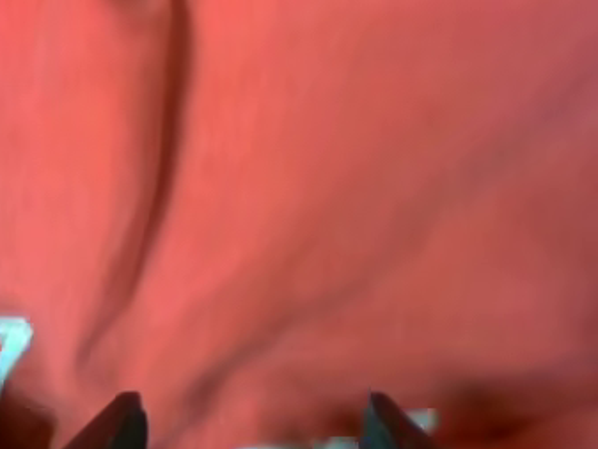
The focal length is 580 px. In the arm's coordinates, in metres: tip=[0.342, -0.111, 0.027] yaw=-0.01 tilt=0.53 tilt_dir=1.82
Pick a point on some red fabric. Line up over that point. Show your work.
Red fabric: at (341, 146)
Going straight down, the gripper lands at: (277, 373)
Offset right in the image ≈ 0.013 m
Offset up in the image ≈ 0.052 m
Image right, in the arm's axes = (cos(yaw), sin(yaw)) = (cos(-0.01), sin(-0.01)) = (1.000, -0.010)
Image up, in the arm's axes = (-sin(yaw), cos(yaw)) = (0.010, 1.000)
Move = offset right × image right + offset up × image up = 0.013 × (1.000, -0.010) + 0.052 × (0.010, 1.000) = (0.014, 0.052) m
Goal = tip + move = (0.342, -0.111) + (0.014, 0.052) = (0.356, -0.059) m
Distance to move = √(0.014² + 0.052²) = 0.054 m
Lined up already (within 0.02 m)? 0.054 ≥ 0.02, so no
